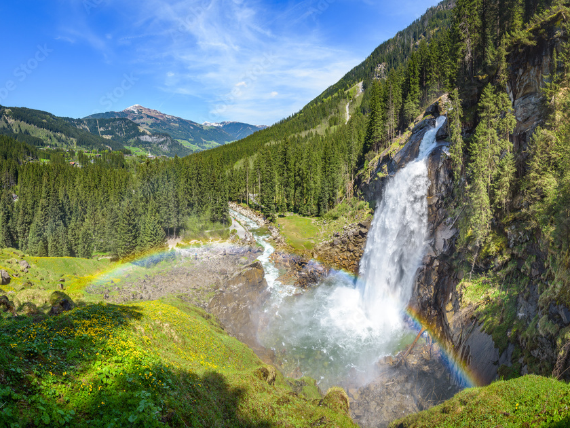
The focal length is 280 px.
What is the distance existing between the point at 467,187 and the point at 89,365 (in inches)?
1138

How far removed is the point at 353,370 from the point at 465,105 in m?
29.8

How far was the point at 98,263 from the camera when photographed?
154 feet

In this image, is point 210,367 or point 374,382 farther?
point 374,382

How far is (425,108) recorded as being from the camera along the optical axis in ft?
175

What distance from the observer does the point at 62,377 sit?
8.27 metres

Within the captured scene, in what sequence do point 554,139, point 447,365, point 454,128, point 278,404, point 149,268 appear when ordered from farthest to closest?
point 149,268 → point 454,128 → point 447,365 → point 554,139 → point 278,404

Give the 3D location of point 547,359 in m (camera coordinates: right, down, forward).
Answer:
(13.12, 7.25, 14.14)

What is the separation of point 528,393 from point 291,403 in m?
9.83

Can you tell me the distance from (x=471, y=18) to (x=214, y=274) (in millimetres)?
44841

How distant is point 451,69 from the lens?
3480cm

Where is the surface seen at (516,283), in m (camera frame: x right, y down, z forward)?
(15.70, 4.72, 19.15)

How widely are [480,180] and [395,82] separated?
48.3m

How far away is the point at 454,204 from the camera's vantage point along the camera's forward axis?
2806cm

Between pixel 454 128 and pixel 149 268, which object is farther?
pixel 149 268

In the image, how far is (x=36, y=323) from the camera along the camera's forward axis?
11.3m

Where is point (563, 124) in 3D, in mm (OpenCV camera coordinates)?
(18331, -5886, 18678)

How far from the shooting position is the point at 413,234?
105 ft

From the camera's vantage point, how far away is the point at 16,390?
22.9ft

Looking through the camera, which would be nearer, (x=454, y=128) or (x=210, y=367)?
(x=210, y=367)

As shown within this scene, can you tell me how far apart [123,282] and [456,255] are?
129ft

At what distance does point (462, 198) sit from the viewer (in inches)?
1062

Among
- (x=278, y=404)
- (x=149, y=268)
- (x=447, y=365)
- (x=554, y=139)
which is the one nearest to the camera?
(x=278, y=404)
